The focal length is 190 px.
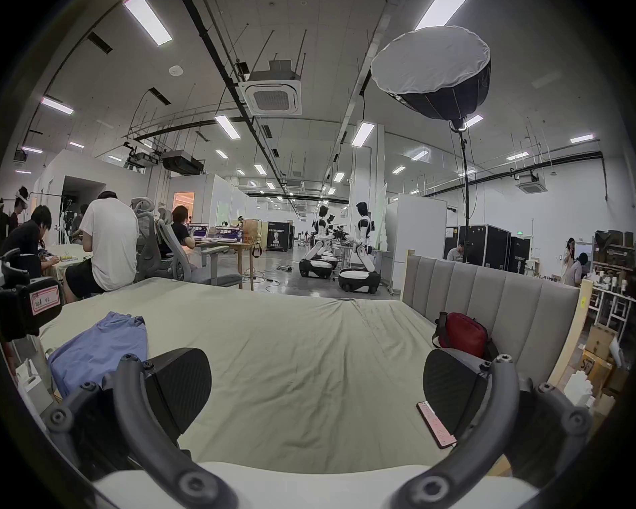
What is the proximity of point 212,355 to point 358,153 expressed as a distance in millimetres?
6757

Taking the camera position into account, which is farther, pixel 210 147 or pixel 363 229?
pixel 210 147

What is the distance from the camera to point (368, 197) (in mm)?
5958

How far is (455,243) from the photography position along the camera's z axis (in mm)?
3814

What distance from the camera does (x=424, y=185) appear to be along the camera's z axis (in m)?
7.270

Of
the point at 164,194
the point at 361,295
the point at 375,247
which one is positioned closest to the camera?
the point at 361,295

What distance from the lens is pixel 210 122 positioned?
359.9cm

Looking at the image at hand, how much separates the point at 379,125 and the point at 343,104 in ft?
5.270

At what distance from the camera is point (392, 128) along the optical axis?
17.584ft

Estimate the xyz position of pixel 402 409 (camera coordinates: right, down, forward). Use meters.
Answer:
(0.222, 0.407, 0.362)

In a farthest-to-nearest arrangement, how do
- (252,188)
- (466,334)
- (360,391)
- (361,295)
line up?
(252,188) > (361,295) > (466,334) > (360,391)

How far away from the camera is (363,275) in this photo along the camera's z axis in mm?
3114

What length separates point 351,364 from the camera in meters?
0.572

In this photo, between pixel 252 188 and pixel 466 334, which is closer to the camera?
pixel 466 334

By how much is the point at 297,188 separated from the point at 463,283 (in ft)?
27.411

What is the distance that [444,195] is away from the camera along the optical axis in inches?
281.61

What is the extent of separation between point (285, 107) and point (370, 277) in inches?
135.60

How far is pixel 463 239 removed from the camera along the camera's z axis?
3.522 meters

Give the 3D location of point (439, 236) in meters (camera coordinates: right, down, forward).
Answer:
(2.203, -0.339, 3.010)

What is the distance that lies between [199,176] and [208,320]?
759.3 centimetres

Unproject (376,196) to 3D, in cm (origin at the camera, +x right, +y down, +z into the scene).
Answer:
(192.1, -192.6, 592.3)

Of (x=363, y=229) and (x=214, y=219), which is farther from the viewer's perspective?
(x=214, y=219)

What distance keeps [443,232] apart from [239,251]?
10.968ft
